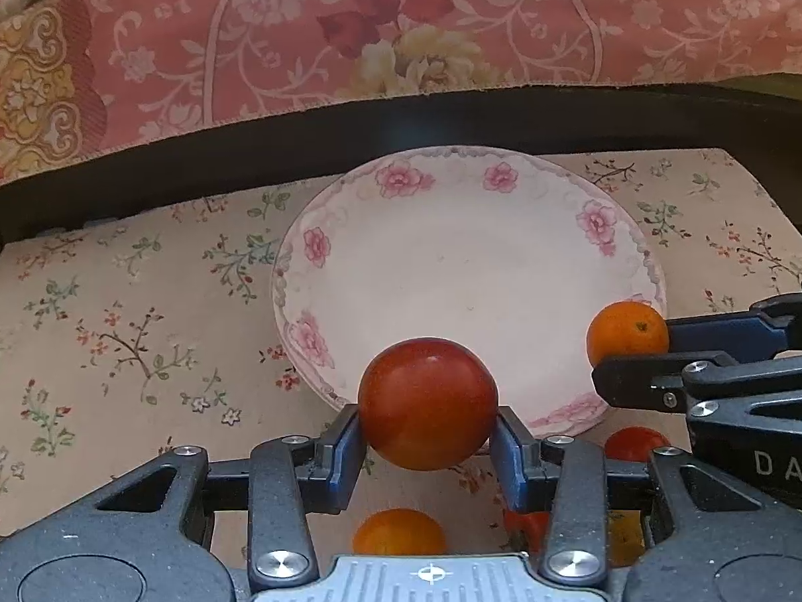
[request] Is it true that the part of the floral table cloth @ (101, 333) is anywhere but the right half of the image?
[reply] yes
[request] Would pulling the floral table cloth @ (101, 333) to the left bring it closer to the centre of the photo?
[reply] no
